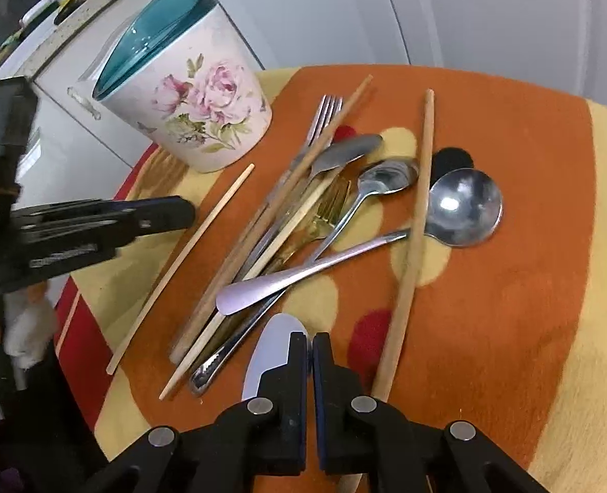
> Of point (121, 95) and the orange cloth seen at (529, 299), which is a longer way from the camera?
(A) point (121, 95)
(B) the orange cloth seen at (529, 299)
A
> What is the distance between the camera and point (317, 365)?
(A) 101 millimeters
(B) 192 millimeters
A
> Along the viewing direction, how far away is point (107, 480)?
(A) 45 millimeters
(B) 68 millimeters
A
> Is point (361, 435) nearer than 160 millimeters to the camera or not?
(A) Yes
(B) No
A
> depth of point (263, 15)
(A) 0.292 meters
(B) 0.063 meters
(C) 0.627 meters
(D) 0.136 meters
C
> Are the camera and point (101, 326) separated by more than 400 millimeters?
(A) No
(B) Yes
A
